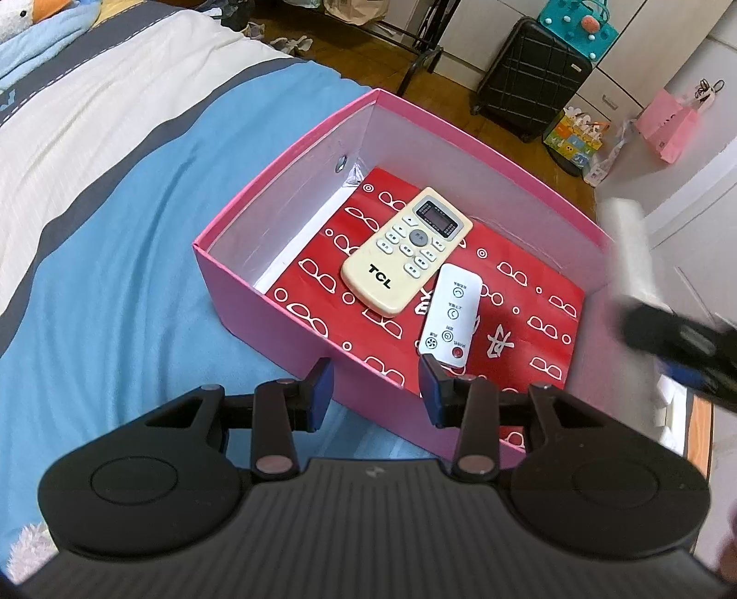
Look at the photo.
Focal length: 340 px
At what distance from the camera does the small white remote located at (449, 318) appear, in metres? 0.257 m
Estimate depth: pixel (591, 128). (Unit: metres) 1.283 m
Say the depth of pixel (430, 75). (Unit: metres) 1.408 m
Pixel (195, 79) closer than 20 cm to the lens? nope
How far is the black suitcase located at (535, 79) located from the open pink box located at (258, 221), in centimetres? 142.6 cm
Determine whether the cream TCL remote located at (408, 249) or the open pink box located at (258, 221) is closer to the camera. the open pink box
